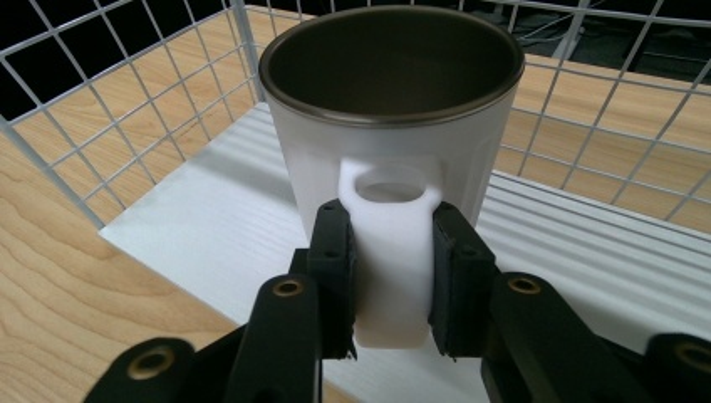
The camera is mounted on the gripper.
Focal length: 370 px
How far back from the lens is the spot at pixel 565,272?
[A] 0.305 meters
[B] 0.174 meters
B
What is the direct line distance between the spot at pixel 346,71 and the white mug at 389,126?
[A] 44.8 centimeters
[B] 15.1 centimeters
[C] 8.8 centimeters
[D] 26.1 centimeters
C
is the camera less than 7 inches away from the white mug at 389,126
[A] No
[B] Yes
B
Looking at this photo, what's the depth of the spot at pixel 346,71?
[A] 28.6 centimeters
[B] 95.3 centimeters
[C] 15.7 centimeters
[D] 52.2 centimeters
C
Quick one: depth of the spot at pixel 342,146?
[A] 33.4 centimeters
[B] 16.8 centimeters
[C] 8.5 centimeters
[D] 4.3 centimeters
C
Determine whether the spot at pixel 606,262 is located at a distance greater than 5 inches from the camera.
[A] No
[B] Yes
B
